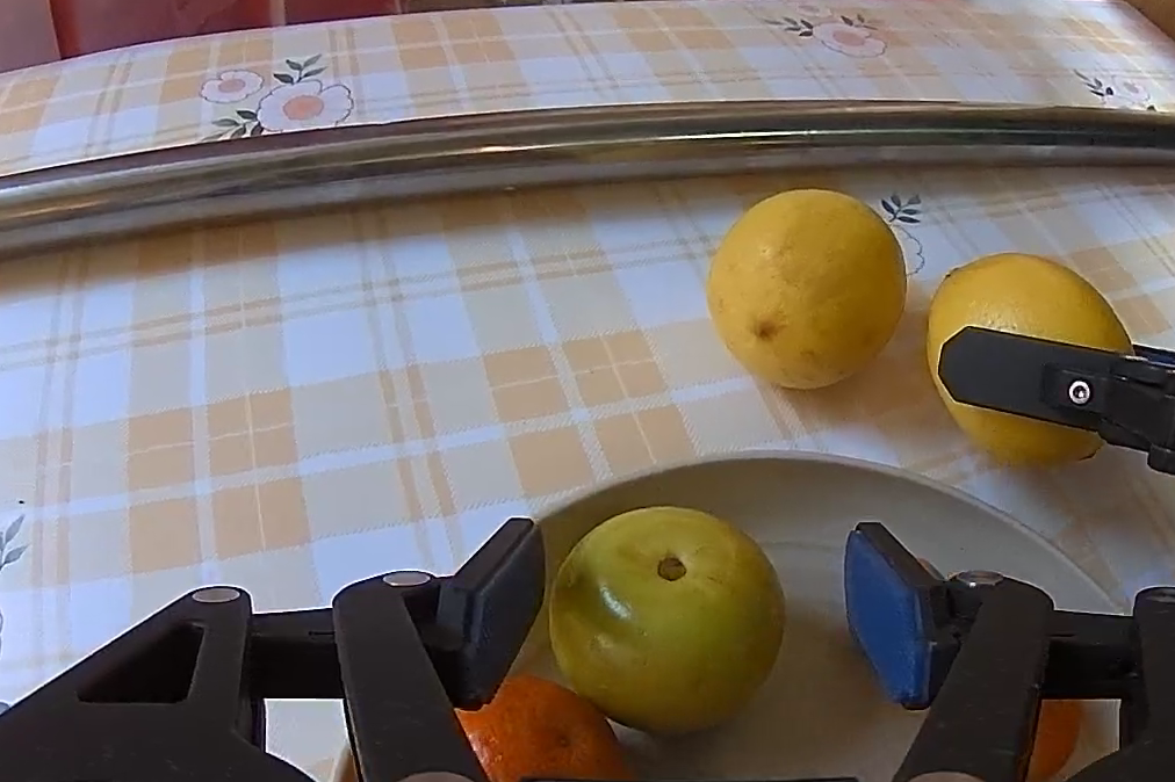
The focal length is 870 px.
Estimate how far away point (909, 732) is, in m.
0.18
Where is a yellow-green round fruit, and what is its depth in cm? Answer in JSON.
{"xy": [663, 614], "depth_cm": 15.5}
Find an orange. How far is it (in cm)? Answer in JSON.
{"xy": [534, 729], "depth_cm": 14.2}
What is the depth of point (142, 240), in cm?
24.5
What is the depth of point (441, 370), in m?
0.24
